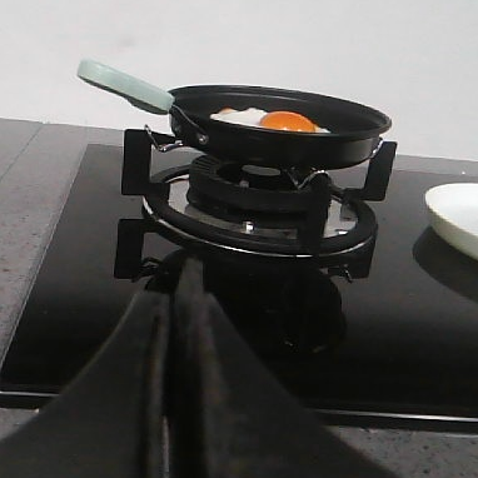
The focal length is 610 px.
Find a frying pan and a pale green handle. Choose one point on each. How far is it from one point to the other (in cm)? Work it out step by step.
Frying pan: pixel (242, 142), depth ≈ 37.8 cm
Pale green handle: pixel (144, 95), depth ≈ 36.3 cm
Difference in the image plane ≈ 6.5 cm
Depth difference = 37.8 - 36.3 = 1.5 cm
Distance = √(difference in the image plane² + depth difference²) = √(6.5² + 1.5²) = 6.7 cm
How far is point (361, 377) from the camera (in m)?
0.281
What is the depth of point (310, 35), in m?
0.696
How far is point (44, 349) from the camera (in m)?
0.278
